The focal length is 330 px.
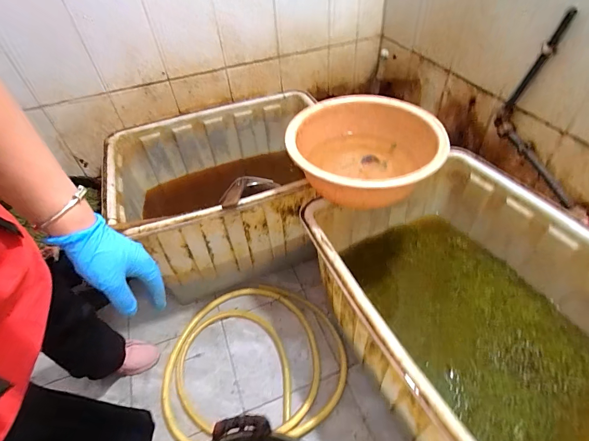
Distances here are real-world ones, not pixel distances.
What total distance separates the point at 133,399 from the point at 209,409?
0.226m

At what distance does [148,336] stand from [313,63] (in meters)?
1.105

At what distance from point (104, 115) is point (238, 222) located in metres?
0.620

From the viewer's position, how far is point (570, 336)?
0.786m

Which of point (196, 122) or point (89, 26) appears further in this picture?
point (196, 122)

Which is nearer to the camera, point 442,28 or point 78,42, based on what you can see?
point 78,42

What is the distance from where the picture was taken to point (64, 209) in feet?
1.161

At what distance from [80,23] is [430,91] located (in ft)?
3.634

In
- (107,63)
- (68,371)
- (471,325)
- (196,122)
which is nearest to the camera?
(471,325)

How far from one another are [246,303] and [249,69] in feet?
2.737

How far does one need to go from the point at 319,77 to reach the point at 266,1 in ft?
1.049

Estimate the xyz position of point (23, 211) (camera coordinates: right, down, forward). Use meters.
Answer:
(-0.281, -0.009, 0.343)

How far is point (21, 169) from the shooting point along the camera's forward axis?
33.0cm

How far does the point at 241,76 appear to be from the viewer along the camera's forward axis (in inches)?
46.01

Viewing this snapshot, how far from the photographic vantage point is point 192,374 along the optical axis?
1.002m

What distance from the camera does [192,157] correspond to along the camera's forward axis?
50.97 inches

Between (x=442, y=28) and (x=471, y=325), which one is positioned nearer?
(x=471, y=325)

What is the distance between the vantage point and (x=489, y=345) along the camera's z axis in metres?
0.793

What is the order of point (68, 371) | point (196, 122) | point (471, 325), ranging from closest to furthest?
point (471, 325) → point (68, 371) → point (196, 122)

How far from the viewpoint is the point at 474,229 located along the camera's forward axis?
1.007 m

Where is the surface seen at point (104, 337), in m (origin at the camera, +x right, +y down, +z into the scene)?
(-0.573, 0.352, 0.993)

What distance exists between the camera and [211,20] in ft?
3.361

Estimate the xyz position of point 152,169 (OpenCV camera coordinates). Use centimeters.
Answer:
(-53.4, -19.3, 124.6)
